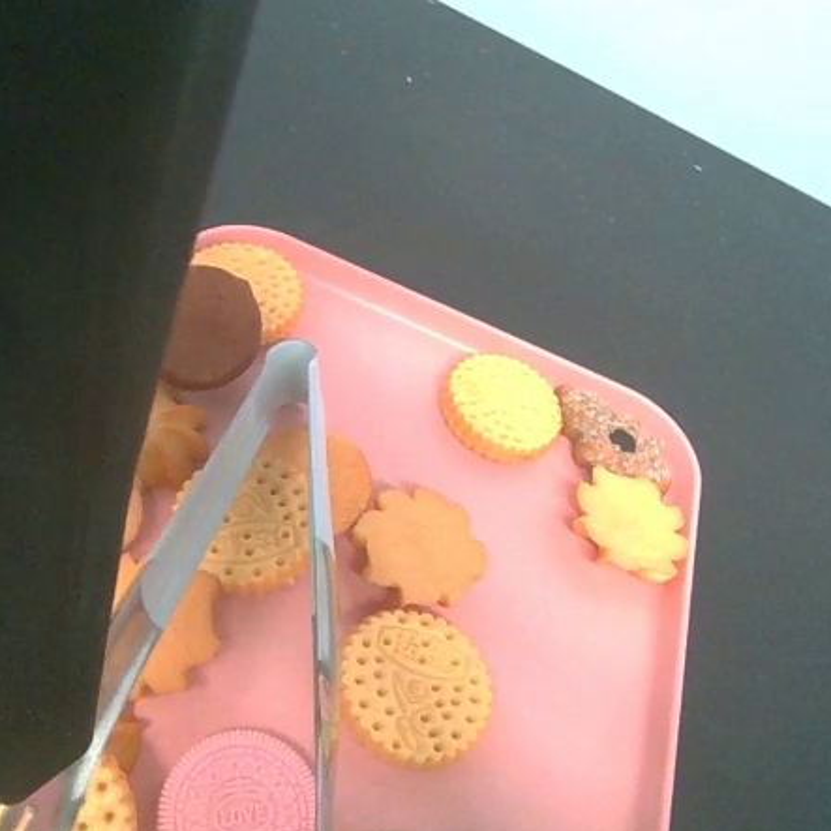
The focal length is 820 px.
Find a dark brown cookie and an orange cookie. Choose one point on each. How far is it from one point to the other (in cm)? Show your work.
Dark brown cookie: at (214, 338), depth ≈ 28.2 cm
Orange cookie: at (413, 533), depth ≈ 26.3 cm
Gap in the image plane ≈ 9.3 cm
Depth gap = 28.2 - 26.3 = 1.9 cm
Total distance = √(gap in the image plane² + depth gap²) = √(9.3² + 1.9²) = 9.5 cm
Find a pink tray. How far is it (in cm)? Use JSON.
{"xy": [573, 627], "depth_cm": 27.0}
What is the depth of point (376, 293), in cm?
33.3
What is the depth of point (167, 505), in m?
0.260
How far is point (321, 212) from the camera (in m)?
0.367
